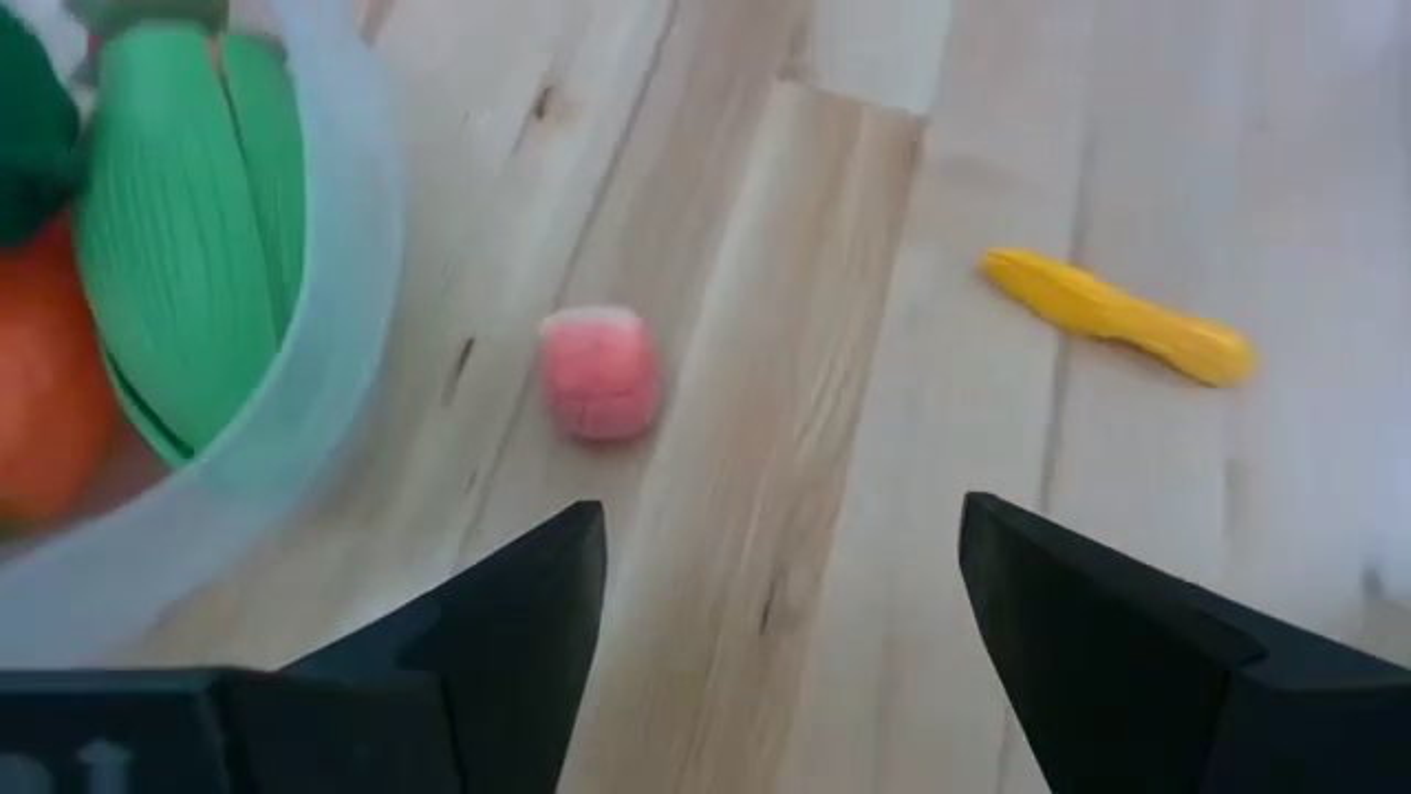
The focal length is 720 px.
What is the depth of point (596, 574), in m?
0.099
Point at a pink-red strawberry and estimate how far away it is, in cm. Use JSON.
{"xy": [600, 369], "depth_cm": 14.9}
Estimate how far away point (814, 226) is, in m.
0.187
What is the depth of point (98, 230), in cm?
12.9
